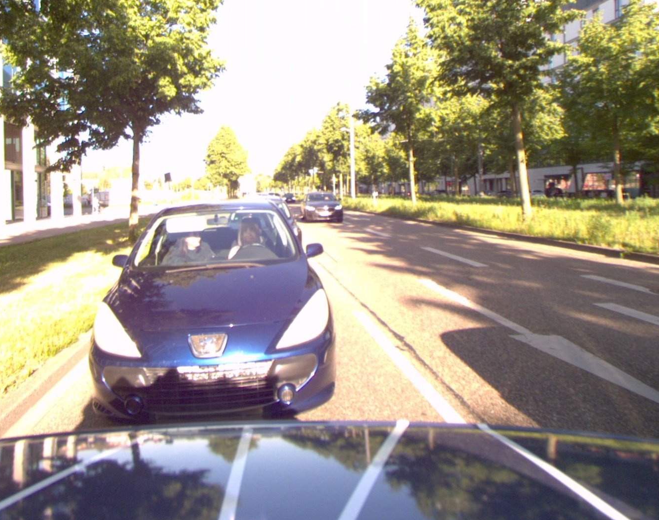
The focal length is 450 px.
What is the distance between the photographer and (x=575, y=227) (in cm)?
1340

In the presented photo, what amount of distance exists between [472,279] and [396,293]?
186 centimetres

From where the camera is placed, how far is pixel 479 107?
1401 inches

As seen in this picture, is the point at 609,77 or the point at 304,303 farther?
the point at 609,77

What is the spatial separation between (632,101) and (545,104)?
9285mm

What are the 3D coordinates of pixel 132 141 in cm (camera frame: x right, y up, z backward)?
(-756, 447, -1581)

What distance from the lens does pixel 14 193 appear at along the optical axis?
90.1 feet

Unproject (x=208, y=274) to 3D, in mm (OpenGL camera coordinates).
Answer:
(-1184, -139, -4276)

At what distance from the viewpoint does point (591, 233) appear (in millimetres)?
11416

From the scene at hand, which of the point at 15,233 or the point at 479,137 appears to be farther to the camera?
the point at 479,137

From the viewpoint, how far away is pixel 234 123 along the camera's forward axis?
167ft

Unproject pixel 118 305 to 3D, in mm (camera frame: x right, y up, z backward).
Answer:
(-1569, -343, -3193)

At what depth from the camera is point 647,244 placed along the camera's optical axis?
441 inches

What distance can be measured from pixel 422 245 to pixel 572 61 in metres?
19.1

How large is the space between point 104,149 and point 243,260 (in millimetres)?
13004

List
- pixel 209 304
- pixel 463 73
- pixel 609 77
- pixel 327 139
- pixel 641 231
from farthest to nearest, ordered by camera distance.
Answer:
pixel 327 139 > pixel 609 77 > pixel 463 73 > pixel 641 231 > pixel 209 304

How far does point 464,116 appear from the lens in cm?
4409

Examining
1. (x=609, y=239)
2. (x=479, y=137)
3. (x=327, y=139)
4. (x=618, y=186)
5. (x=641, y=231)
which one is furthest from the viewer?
(x=327, y=139)

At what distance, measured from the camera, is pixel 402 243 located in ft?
46.3

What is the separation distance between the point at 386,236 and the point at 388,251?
368cm

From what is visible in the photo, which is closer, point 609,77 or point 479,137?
point 609,77

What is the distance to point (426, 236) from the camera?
1561cm

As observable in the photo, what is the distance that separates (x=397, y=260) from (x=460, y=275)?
208 centimetres
